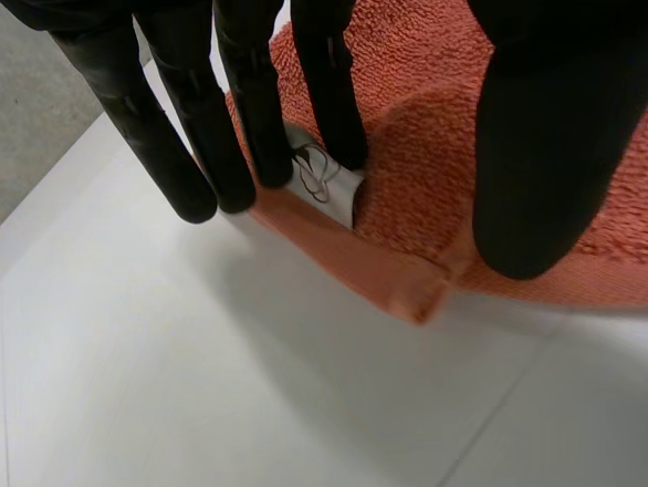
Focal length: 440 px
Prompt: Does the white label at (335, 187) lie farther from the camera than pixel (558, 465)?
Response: yes

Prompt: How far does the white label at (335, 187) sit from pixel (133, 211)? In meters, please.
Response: ~0.192 m

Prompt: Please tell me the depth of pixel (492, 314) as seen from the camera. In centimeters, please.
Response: ~12.0 cm

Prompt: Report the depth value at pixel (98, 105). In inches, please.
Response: ~20.3 in

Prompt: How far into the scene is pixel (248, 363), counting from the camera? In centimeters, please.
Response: ~15.9 cm

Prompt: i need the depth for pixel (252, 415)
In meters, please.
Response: ~0.145 m

